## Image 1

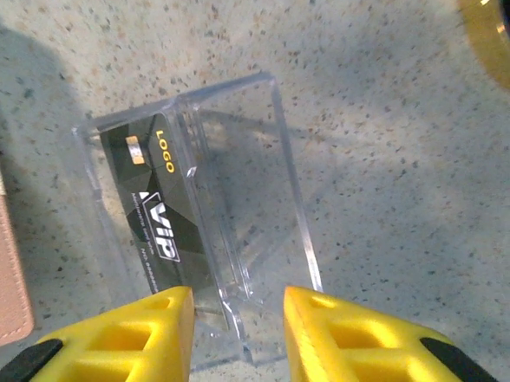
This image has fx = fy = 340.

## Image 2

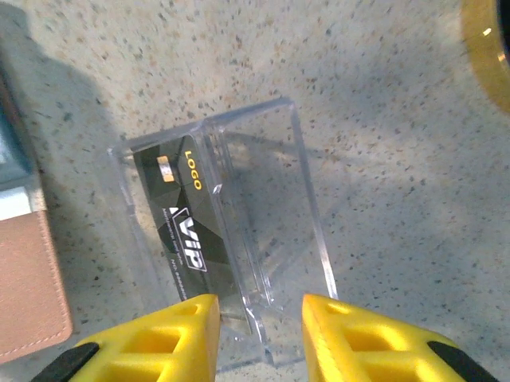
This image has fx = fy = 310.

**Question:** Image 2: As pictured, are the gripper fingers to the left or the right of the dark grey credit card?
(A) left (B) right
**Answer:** B

